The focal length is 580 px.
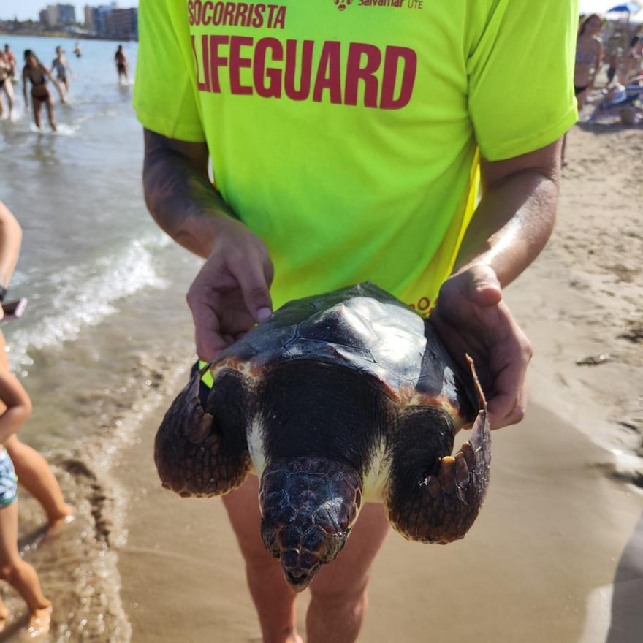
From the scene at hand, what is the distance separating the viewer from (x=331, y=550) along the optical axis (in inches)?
34.5

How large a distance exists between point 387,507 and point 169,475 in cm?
41

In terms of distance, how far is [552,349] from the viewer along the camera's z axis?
382 centimetres

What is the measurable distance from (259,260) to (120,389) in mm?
2830

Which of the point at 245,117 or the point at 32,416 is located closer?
the point at 245,117

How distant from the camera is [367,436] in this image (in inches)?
39.6

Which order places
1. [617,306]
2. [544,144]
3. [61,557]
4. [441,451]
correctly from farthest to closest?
[617,306] → [61,557] → [544,144] → [441,451]

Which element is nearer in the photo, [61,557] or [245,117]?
[245,117]

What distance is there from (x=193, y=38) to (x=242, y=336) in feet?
2.33

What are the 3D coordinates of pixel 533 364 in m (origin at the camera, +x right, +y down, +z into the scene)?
(1.34, 0.27, 3.68)

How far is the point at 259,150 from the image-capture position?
1362mm

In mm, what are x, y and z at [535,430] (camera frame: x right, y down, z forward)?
(1132, 575, 3090)

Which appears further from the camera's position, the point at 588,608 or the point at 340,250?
the point at 588,608

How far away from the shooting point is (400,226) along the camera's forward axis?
1388mm

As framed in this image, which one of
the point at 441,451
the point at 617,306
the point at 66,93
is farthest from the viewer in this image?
the point at 66,93

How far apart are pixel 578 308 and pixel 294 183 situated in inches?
140

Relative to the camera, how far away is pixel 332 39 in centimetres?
120

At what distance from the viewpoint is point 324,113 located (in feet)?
4.16

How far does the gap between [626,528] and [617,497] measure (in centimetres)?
19

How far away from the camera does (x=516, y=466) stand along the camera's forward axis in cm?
287

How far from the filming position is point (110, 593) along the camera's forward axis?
234 cm

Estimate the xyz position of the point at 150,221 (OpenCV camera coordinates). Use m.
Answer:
(-2.08, -1.21, 7.10)

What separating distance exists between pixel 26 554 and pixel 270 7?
2429mm
